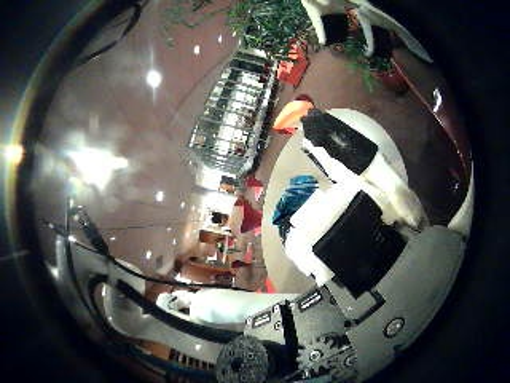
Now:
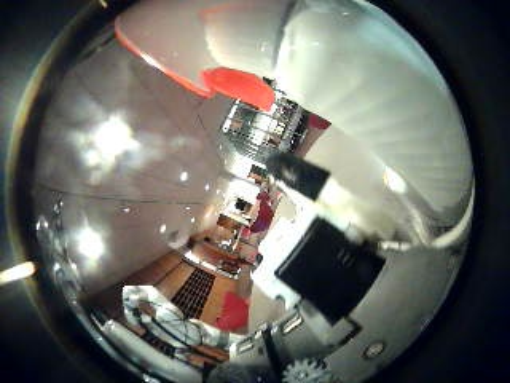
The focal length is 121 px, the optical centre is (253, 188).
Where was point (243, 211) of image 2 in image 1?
[220, 224]
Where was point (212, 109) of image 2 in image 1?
[179, 125]
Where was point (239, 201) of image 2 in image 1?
[215, 215]
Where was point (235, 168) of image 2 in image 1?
[205, 182]
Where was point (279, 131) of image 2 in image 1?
[243, 140]
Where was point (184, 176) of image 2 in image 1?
[159, 196]
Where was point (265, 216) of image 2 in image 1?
[251, 217]
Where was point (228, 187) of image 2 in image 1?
[202, 202]
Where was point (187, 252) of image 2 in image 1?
[176, 276]
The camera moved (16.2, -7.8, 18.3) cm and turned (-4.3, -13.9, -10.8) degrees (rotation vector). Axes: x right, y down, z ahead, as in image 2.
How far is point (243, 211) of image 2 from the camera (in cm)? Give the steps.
Same point in image 1: (220, 224)
Lens distortion: small
Without the rotation = (220, 224) rotated by (4.3, 13.9, 10.8) degrees = (245, 209)
Shift in x = 245 - 243 = 2 px, too small to triangulate
Depth ≈ 588.1 cm
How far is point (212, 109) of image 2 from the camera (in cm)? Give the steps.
Same point in image 1: (179, 125)
Lens distortion: too large to triangulate
Depth ≈ 294.8 cm
